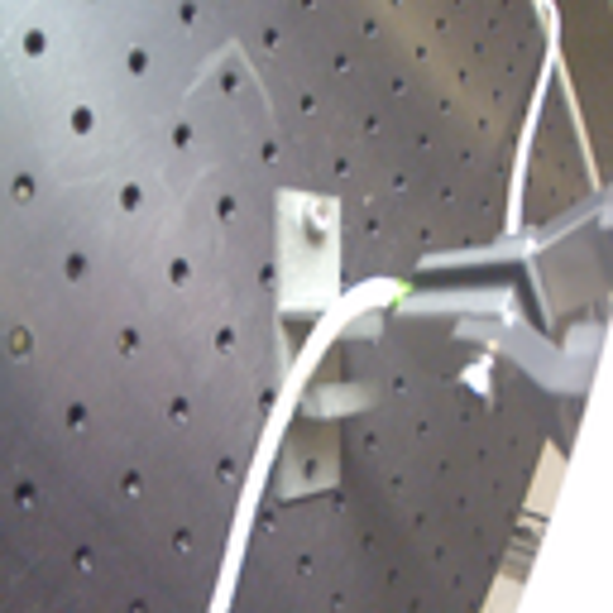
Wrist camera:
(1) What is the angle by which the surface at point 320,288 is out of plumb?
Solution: around 88°
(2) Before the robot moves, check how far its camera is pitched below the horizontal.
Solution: around 54°
